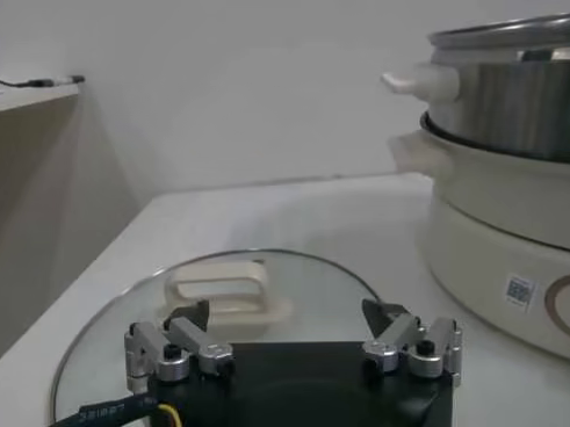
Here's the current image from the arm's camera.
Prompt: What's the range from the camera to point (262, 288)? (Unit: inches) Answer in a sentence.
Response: Relative to the camera, point (262, 288) sits at a depth of 11.9 inches.

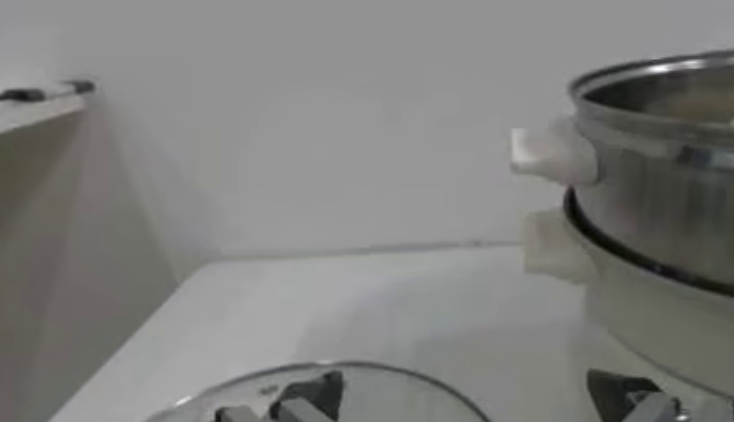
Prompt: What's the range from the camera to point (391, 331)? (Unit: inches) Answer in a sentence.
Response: Relative to the camera, point (391, 331) sits at a depth of 21.5 inches.

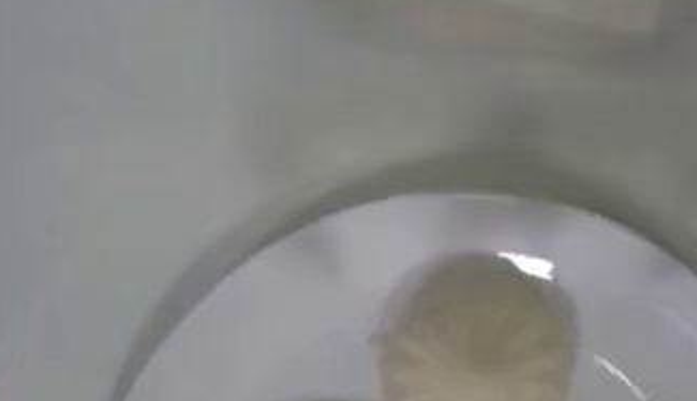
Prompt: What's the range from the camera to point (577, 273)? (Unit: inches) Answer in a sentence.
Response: Relative to the camera, point (577, 273) sits at a depth of 11.4 inches.

